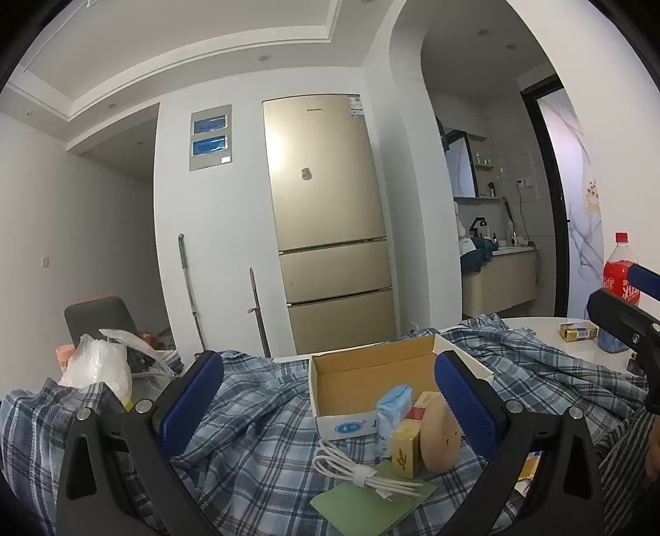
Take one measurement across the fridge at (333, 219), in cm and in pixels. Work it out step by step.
Actual size ≈ 51.6 cm
Edge pixels: (275, 228), (382, 213)
Apparent size = sqrt((382 - 275)^2 + (228 - 213)^2) = 108 px
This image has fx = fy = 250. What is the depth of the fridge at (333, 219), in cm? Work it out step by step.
Depth = focal length * actual size / apparent size = 250 * 51.6 / 108 = 119.4 cm
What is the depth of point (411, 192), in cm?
137.7
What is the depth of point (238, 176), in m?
1.548
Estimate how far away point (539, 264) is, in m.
1.443
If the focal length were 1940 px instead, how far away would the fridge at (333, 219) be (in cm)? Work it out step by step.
Depth = focal length * actual size / apparent size = 1940 * 51.6 / 108 = 926.9 cm
